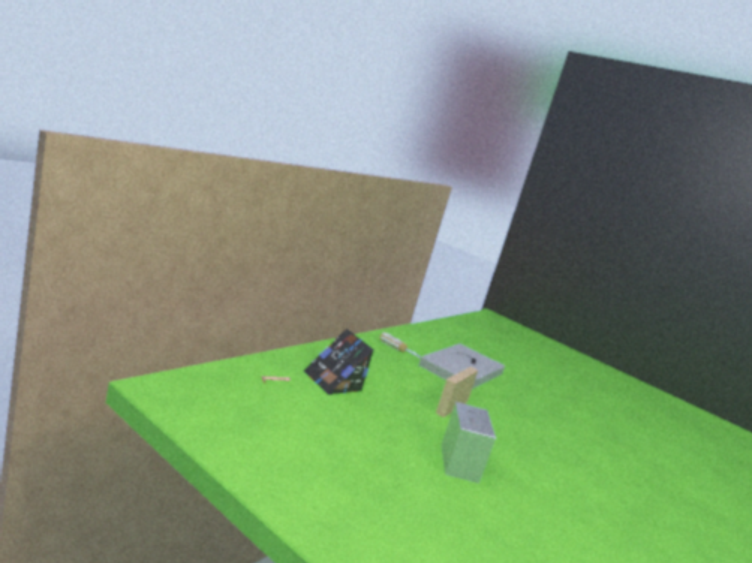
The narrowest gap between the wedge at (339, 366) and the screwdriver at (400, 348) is 15.3 centimeters.
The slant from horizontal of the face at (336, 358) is 48°.
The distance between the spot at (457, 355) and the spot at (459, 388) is 19.1 centimeters.
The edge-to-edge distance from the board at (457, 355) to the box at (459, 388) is 3.7 centimeters.
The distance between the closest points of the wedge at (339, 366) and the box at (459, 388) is 10.4 centimeters.
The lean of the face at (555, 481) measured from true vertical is 90°.
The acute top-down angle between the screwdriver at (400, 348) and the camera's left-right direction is 39°.
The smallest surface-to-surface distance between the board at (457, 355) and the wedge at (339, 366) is 15.6 centimeters.
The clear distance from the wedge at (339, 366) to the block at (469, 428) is 13.8 centimeters.
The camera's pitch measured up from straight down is 74°.
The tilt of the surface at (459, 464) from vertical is 0°.
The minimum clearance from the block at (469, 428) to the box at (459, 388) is 7.2 centimeters.
